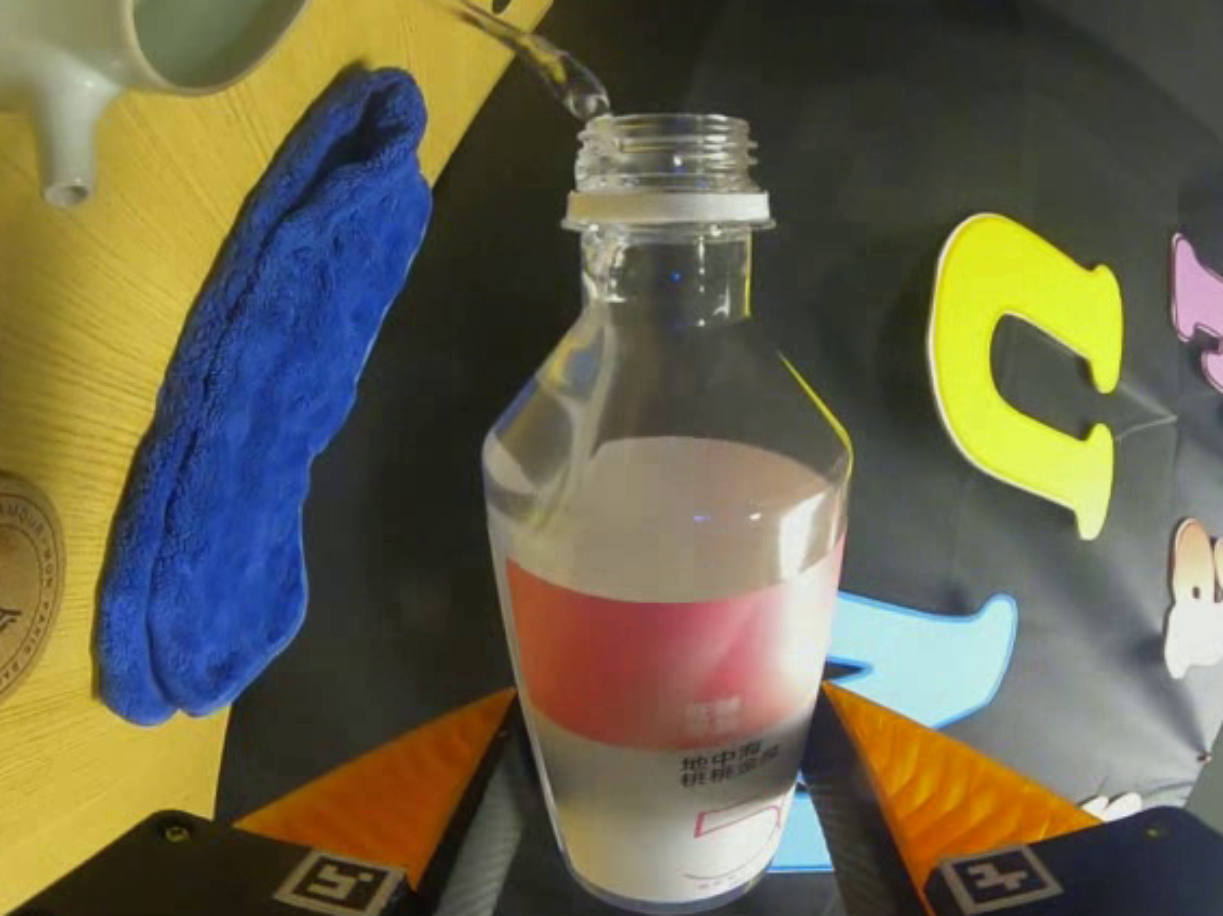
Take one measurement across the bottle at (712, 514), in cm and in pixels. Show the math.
Physical size ≈ 5.0 cm
Edge pixels: (489, 514), (843, 514)
Size in the image = 843 - 489 = 354 px
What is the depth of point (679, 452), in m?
0.09
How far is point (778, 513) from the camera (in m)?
0.09
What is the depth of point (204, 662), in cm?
24.4
